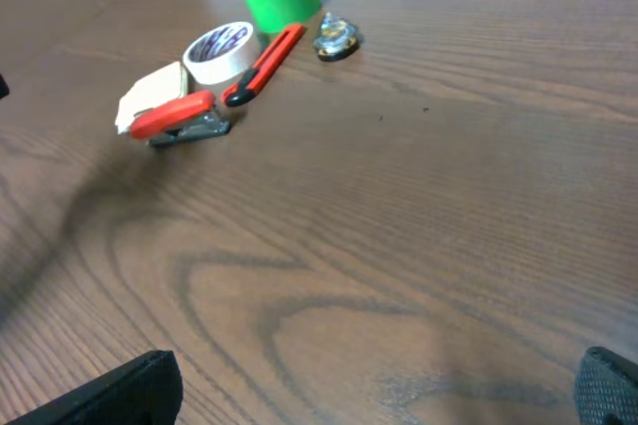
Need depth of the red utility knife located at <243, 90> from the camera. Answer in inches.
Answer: 16.8 inches
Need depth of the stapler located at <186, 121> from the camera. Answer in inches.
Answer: 15.6 inches
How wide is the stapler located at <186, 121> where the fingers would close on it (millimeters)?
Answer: 40 millimeters
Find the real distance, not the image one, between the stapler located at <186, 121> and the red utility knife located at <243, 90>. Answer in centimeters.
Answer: 6.6 centimeters
